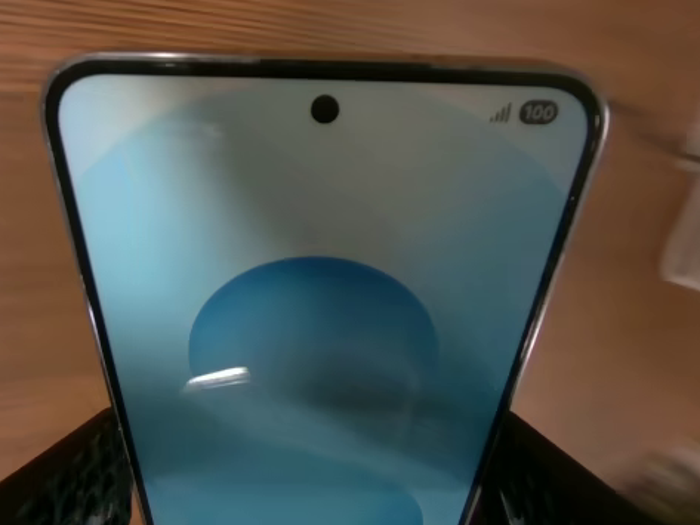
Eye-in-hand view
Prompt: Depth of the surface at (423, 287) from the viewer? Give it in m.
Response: 0.071 m

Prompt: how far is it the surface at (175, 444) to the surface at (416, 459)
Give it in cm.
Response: 4.3 cm

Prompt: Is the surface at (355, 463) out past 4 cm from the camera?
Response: yep

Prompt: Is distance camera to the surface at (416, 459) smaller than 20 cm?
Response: yep

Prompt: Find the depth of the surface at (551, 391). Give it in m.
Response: 0.414 m

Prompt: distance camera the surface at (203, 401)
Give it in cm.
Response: 7.7 cm

